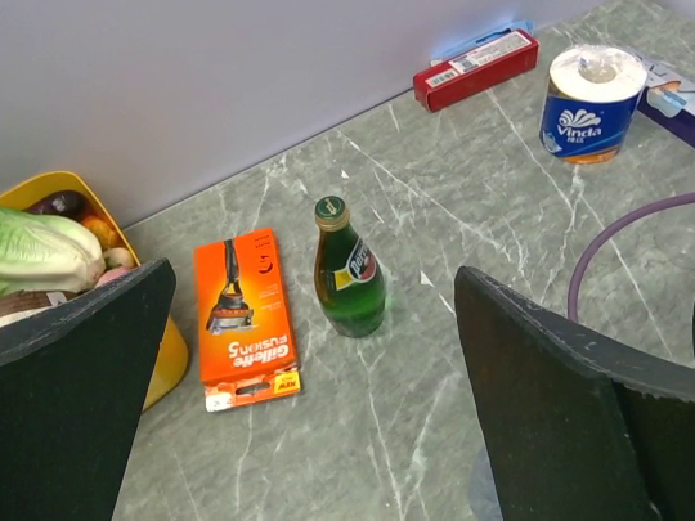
The red box at pixel (475, 70) is roughly 62 millimetres across.
Edge to edge, the Vinda paper roll at pixel (591, 102) spans 98 millimetres.
In this photo, of the Vinda paper roll at pixel (591, 102) and the red box at pixel (475, 70), the more distant one is the red box.
Checking the purple-and-white carton at pixel (687, 102) against the lettuce at pixel (5, 252), the one with less depth is the lettuce.
